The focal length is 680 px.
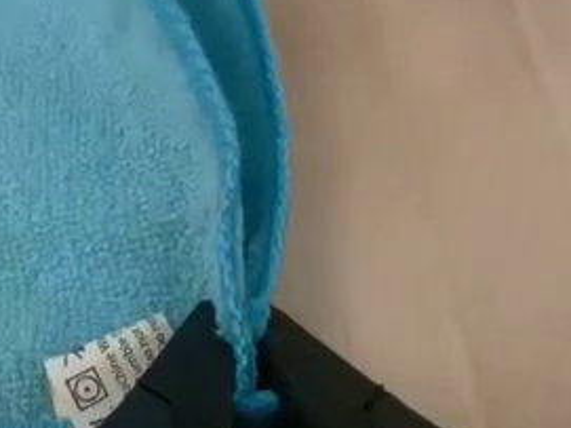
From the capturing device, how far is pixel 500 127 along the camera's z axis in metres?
0.123

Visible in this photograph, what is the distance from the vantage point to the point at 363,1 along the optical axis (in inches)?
5.55

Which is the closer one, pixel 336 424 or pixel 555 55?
pixel 336 424

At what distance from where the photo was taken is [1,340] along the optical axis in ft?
0.403

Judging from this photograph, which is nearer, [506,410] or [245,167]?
[506,410]

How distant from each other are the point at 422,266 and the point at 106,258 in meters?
0.056

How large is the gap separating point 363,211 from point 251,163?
22mm

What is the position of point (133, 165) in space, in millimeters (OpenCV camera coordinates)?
(-30, -10, 133)

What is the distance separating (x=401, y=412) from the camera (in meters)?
0.072

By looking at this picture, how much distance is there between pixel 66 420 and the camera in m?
0.113

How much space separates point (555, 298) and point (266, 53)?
2.60 inches

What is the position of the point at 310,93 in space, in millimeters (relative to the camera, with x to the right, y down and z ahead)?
(4, -23, 135)

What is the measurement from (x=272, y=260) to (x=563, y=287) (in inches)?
1.73

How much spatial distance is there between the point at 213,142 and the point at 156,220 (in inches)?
0.72

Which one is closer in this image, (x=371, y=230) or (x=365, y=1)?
(x=371, y=230)

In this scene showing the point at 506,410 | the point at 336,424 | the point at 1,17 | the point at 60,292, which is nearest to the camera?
the point at 336,424

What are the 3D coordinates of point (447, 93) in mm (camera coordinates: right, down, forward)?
(28, -21, 128)

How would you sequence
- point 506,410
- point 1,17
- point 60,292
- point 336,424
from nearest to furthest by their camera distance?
1. point 336,424
2. point 506,410
3. point 60,292
4. point 1,17

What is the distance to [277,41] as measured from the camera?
0.142 metres

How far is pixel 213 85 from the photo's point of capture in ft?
0.437

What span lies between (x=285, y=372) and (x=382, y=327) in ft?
0.121

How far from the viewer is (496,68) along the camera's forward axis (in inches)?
5.03

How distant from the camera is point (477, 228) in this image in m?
0.117
